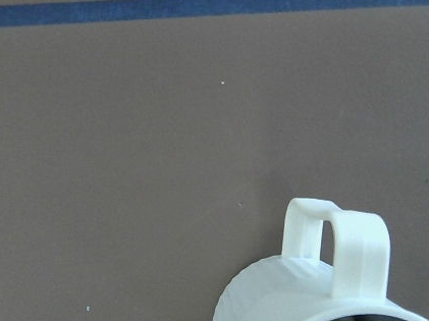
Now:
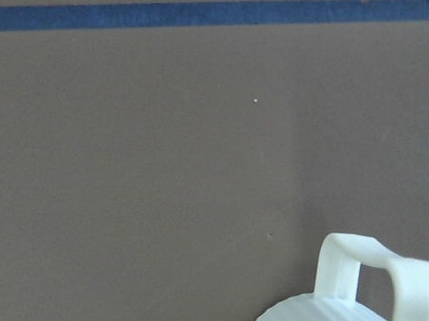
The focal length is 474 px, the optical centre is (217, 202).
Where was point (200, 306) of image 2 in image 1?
[179, 270]
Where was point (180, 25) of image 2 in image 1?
[153, 18]
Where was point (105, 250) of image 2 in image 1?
[92, 221]
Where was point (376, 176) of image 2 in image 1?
[335, 149]
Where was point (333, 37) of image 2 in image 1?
[291, 24]
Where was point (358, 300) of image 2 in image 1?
[321, 259]
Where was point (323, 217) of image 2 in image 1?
[288, 187]
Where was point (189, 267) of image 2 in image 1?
[168, 235]
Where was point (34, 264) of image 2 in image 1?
[29, 236]
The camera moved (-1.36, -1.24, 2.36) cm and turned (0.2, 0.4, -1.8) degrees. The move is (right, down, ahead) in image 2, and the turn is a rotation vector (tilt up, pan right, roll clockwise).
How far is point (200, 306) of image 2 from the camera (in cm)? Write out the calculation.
Match in image 1: (179, 270)
Lens distortion: small
Without the rotation = (179, 270) rotated by (-0.2, -0.4, 1.8) degrees = (174, 270)
Parallax in y = 270 − 306 = -36 px
Pixels from centre = 270 − 202 = 68 px
Depth = (focal length × move down − pixels from centre × move ahead) ÷ parallax = (474 × (-1.24) − 68 × 2.36) ÷ (-36) = (-587.76 − 160.48) ÷ (-36) = -748.24 ÷ (-36) = 20.8 cm
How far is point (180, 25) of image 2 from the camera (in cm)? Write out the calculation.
Match in image 1: (153, 18)
Lens distortion: small
Without the rotation = (153, 18) rotated by (-0.2, -0.4, 1.8) degrees = (156, 18)
Parallax in x = 156 − 180 = -24 px
Pixels from centre = 156 − 217 = -61 px
Depth = (focal length × move right − pixels from centre × move ahead) ÷ parallax = (474 × (-1.36) − (-61) × 2.36) ÷ (-24) = (-644.64 − (-143.96)) ÷ (-24) = -500.68 ÷ (-24) = 20.9 cm
